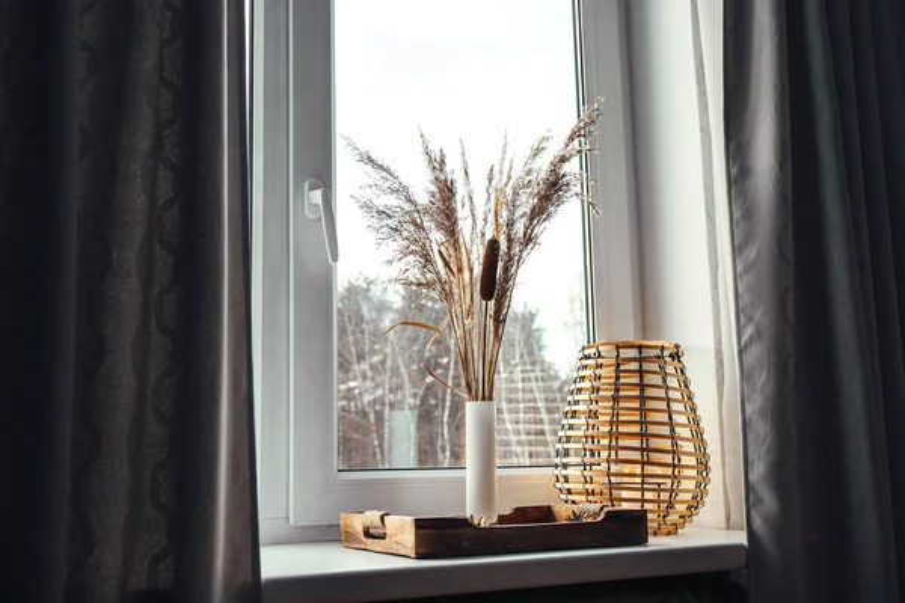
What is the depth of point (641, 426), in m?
1.599
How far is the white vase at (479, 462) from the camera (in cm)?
145.7
